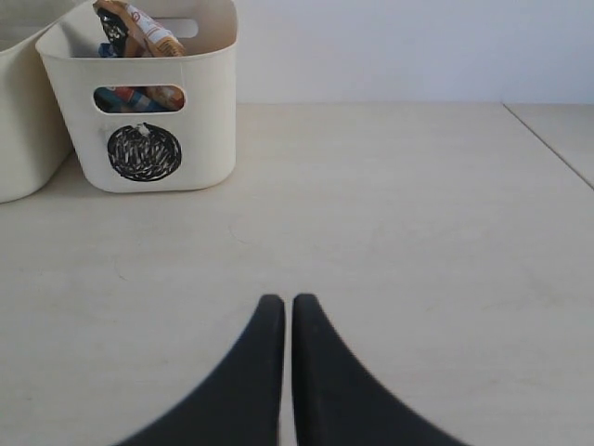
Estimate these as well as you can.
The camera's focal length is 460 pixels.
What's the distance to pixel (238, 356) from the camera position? From the viewpoint of this photo, pixel (238, 356) is 85 millimetres away.
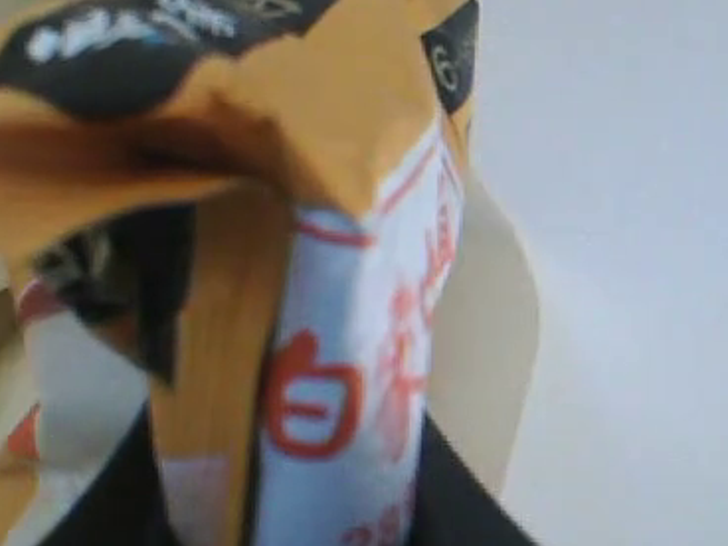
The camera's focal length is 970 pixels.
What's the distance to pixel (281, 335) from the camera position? From the viewpoint of this photo, pixel (281, 335) is 75 millimetres away.
